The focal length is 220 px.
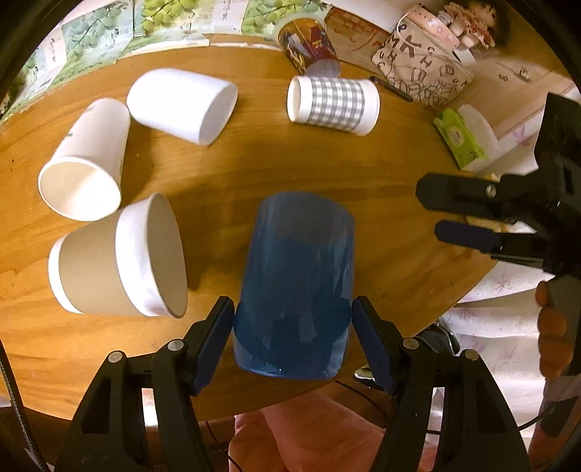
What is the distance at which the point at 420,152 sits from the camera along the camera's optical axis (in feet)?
1.001

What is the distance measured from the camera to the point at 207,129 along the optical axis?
15.7cm

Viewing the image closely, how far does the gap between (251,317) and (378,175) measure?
0.722ft

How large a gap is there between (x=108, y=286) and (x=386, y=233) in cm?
24.0

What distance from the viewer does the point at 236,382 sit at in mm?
137

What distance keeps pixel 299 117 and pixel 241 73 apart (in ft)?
0.396

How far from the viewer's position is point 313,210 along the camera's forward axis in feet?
0.397

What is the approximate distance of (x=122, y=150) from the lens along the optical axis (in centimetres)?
12.6

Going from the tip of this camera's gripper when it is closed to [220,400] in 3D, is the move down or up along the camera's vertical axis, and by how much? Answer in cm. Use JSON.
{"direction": "down", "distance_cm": 8.2}

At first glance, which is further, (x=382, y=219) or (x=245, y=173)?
(x=382, y=219)

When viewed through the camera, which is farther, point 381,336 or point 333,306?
point 333,306

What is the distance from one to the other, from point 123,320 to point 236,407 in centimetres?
10.5

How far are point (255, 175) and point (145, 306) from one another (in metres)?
0.139

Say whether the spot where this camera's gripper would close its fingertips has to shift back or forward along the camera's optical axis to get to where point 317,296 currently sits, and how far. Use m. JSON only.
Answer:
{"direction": "back", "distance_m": 0.024}

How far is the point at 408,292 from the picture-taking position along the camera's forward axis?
211 millimetres

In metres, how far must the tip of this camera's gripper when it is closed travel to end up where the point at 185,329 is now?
0.079

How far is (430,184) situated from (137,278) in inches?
5.67

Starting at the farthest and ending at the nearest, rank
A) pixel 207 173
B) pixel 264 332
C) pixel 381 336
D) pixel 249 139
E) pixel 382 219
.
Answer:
1. pixel 382 219
2. pixel 249 139
3. pixel 207 173
4. pixel 264 332
5. pixel 381 336

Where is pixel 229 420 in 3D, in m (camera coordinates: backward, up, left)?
(-0.680, -0.737, 0.254)

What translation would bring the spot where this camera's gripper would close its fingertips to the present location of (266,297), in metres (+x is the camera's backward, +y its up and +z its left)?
(0.025, 0.008, 0.012)

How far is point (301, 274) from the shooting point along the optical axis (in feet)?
0.355

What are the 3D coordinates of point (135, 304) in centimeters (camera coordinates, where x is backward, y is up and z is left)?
(-9.1, -3.2, 7.9)

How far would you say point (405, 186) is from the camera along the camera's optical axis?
25.8 cm

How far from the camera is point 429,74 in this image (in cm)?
29.4

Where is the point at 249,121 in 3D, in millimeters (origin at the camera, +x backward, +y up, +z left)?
(-204, 125, 43)

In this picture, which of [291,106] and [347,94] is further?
[291,106]

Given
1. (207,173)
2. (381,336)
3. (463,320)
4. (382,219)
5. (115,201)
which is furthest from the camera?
(463,320)
